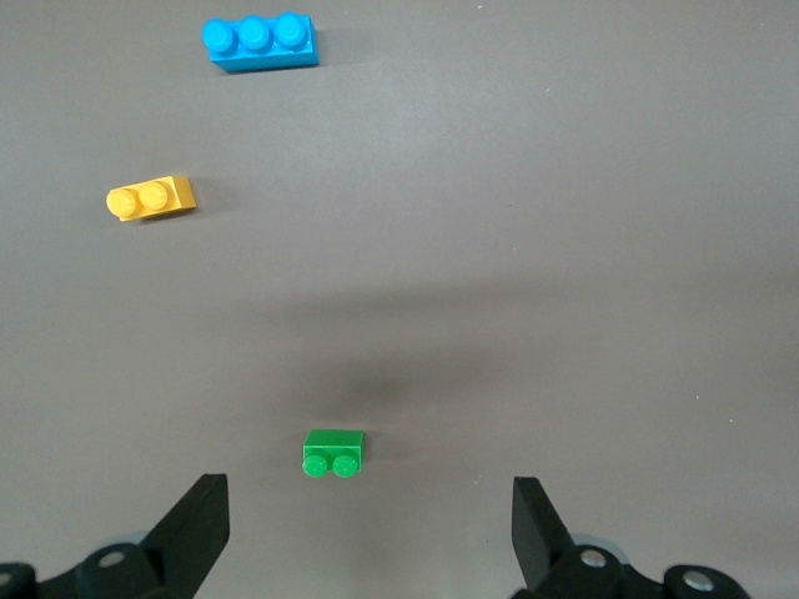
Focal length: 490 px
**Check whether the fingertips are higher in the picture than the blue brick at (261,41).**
no

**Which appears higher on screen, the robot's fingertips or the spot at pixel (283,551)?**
the robot's fingertips

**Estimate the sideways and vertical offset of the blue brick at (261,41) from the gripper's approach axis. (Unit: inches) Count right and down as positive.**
(-4.5, -10.6)

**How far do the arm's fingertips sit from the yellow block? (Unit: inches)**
15.8

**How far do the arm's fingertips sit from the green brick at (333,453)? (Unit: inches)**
15.3

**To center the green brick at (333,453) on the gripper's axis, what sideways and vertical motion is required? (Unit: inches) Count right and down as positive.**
(-2.6, 5.3)

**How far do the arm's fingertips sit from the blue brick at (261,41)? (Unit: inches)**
16.0

